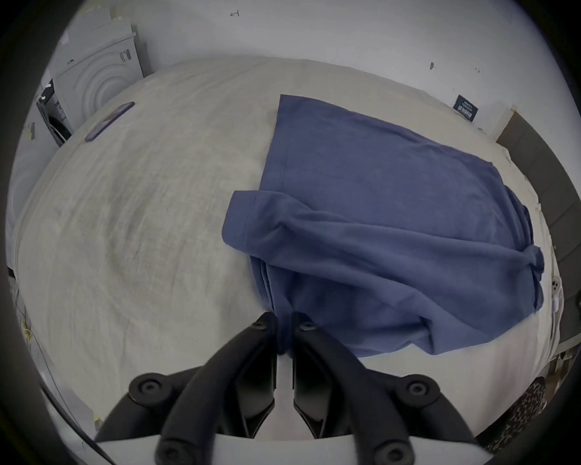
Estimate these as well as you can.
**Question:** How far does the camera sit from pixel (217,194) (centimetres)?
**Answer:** 16 cm

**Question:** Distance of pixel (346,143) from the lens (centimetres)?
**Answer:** 20 cm

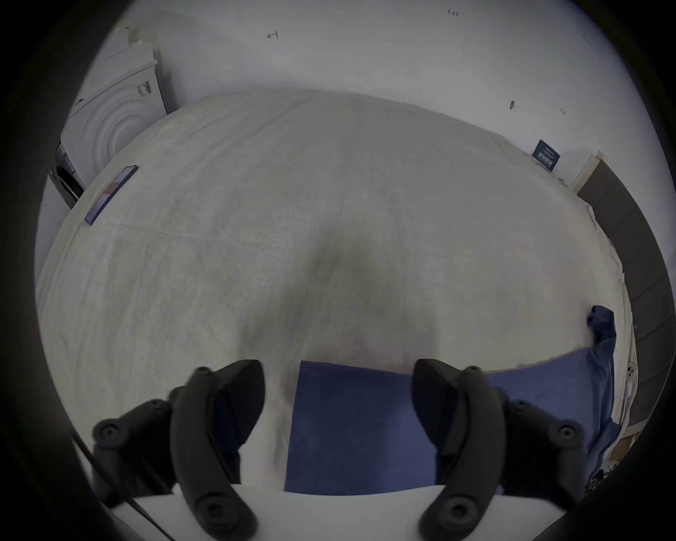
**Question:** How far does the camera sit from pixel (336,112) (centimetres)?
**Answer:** 35 cm

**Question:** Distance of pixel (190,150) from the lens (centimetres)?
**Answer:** 25 cm

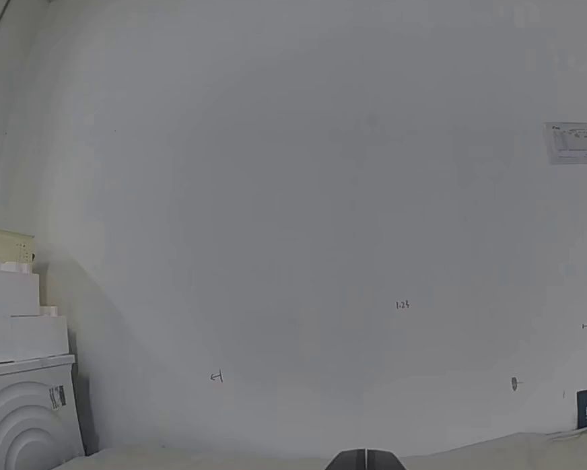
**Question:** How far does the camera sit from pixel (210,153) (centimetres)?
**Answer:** 141 cm

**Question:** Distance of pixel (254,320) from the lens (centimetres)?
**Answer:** 125 cm

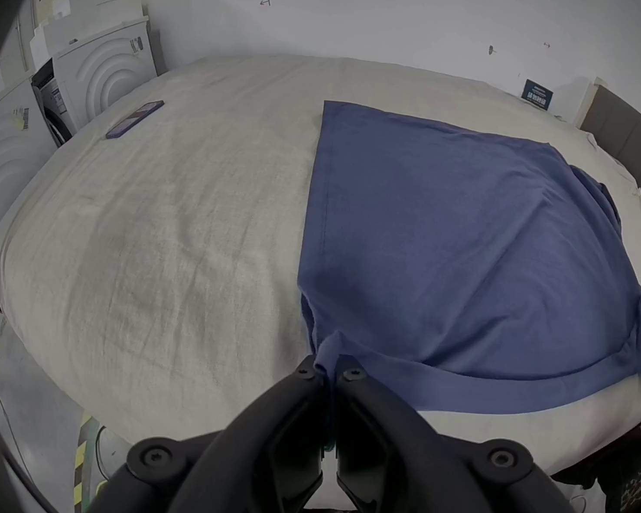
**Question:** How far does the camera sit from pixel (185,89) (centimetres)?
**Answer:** 53 cm

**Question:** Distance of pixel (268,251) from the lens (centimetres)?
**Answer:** 22 cm

